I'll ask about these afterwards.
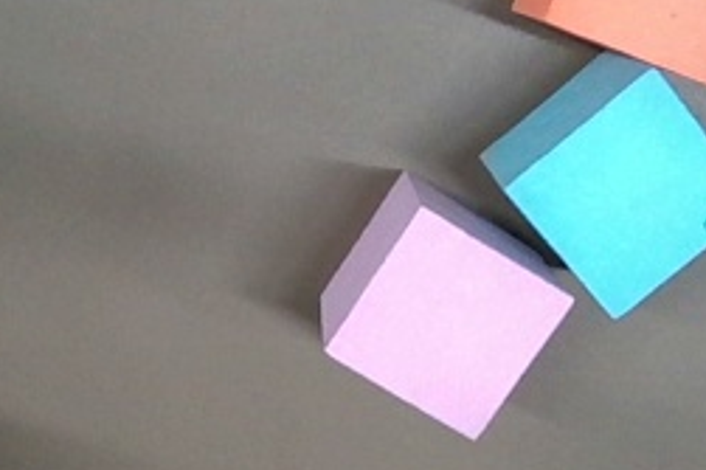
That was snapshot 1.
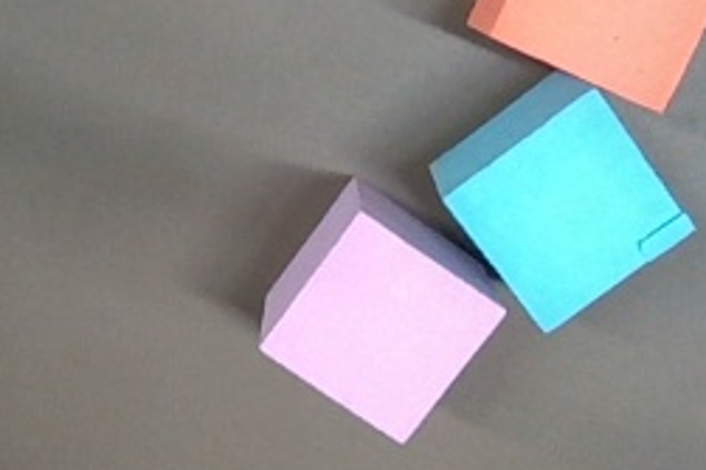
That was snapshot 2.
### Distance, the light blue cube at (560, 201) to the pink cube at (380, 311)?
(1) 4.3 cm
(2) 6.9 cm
2

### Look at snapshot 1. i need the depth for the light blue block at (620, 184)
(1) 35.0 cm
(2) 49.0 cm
1

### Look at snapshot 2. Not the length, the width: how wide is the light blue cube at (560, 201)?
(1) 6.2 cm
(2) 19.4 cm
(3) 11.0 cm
1

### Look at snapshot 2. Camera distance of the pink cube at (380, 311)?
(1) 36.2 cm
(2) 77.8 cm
1

